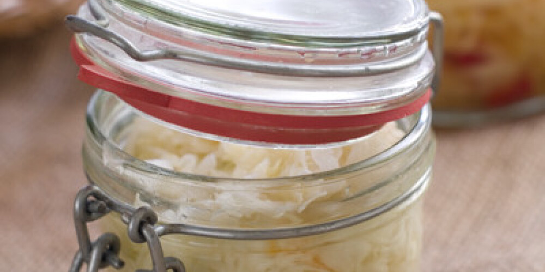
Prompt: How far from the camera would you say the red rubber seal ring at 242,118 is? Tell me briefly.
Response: It's about 32.1 centimeters away.

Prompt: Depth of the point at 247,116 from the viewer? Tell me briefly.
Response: The depth is 32.0 centimeters.

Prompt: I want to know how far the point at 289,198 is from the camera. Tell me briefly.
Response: Somewhere near 32.9 centimeters.

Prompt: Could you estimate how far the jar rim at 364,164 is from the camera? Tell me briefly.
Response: The depth is 33.5 centimeters.

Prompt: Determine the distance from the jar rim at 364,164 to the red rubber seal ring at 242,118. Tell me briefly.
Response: It comes to 3.5 centimeters.

